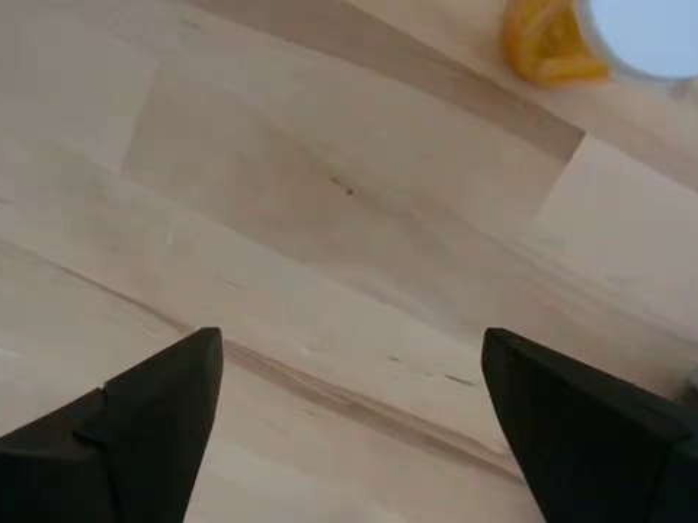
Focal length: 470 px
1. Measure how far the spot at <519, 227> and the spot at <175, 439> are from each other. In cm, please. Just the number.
15.5
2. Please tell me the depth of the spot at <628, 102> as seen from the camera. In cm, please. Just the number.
18.0
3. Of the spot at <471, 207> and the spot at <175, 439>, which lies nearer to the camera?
spot at <175, 439>
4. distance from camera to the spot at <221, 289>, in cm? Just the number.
19.3
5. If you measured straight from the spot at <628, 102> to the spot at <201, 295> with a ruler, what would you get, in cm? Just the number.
17.9
